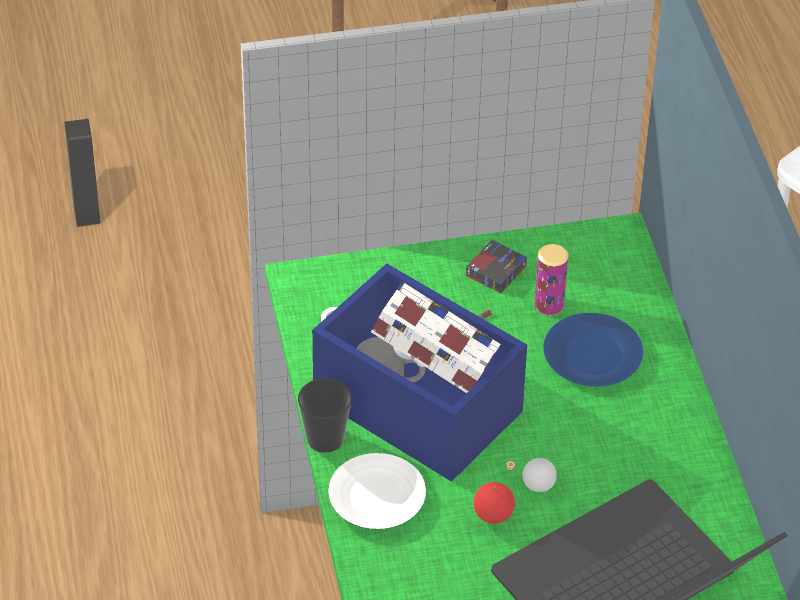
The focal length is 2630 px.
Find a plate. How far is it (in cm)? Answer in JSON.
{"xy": [593, 349], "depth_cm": 459.4}
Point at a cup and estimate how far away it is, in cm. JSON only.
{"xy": [324, 413], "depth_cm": 445.3}
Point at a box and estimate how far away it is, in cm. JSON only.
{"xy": [496, 266], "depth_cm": 469.9}
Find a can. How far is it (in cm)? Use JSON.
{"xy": [551, 279], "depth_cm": 458.2}
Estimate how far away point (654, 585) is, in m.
4.23
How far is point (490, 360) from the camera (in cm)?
444.7
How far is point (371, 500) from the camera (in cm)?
435.6
